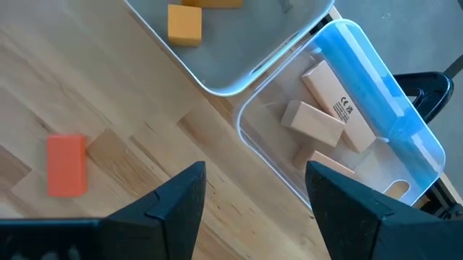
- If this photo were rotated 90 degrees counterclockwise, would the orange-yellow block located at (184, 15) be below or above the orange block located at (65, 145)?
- above
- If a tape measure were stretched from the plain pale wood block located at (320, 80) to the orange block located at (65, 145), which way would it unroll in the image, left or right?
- left
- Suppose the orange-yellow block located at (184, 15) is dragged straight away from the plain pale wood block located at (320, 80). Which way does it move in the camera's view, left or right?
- left
